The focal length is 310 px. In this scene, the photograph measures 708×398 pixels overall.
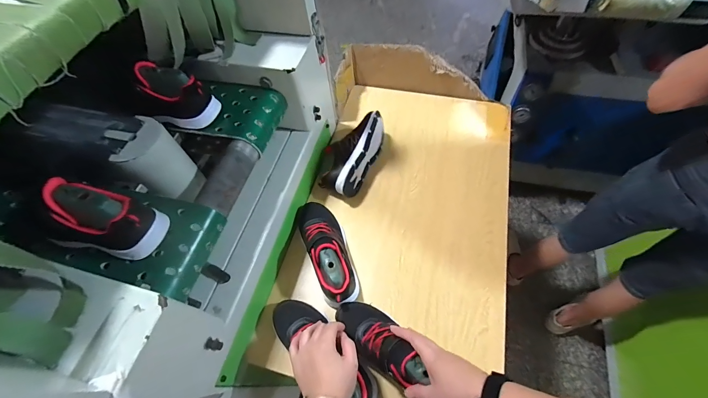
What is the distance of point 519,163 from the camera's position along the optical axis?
1.372 m

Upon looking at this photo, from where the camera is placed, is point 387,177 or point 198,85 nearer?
point 198,85

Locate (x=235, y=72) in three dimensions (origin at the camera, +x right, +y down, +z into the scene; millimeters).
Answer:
(-244, -260, 630)

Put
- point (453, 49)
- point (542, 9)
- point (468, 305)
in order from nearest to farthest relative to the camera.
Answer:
point (468, 305) < point (542, 9) < point (453, 49)

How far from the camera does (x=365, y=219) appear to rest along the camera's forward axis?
2.406 ft

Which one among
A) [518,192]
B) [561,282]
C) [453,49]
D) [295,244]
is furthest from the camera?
[453,49]

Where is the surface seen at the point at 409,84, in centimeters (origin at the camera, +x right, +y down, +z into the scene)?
(16.8, -34.4, 92.6)

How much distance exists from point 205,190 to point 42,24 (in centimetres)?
26.3

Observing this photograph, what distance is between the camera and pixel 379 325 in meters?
0.551

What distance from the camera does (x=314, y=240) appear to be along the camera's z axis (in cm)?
62.2

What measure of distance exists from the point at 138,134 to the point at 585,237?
1.138 m

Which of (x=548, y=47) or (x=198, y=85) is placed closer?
(x=198, y=85)

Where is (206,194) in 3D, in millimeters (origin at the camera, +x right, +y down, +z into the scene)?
(-242, -8, 504)

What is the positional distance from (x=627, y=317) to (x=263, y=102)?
4.205ft

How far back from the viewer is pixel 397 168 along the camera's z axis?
80.4 cm

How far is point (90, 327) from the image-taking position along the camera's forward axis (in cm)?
35.4

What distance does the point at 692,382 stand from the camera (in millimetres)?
834

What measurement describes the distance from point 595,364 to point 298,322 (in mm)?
1276

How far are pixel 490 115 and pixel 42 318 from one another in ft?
3.231

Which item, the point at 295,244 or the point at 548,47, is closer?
the point at 295,244

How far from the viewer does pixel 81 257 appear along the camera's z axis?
457mm

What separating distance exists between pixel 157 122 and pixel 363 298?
1.654 feet

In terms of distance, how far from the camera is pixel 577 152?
3.943ft
